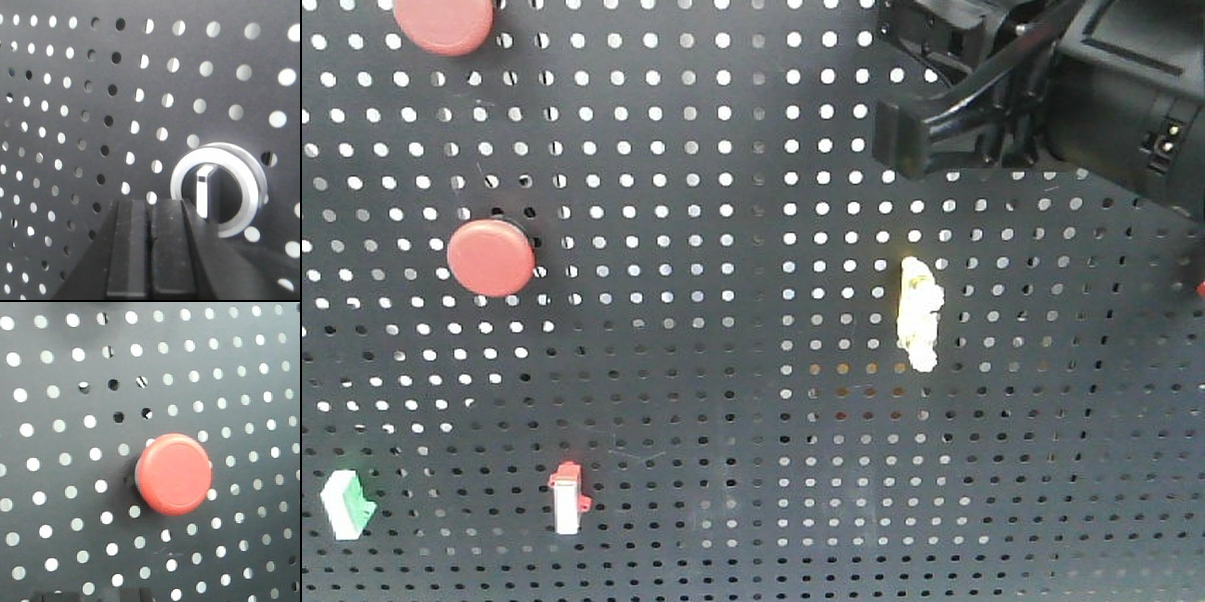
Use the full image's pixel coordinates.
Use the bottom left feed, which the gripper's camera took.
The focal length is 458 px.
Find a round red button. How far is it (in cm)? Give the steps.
Position in the image: (174, 473)
Opposite edges: (156, 510), (191, 438)
Apparent span = sqrt((191 - 156)^2 + (510 - 438)^2) = 80 px
Actual span ≈ 3.9 cm
Depth = focal length * actual span / apparent span = 458 * 3.9 / 80 = 22.3 cm
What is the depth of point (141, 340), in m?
0.23
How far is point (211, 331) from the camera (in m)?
0.25
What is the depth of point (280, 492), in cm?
26.8
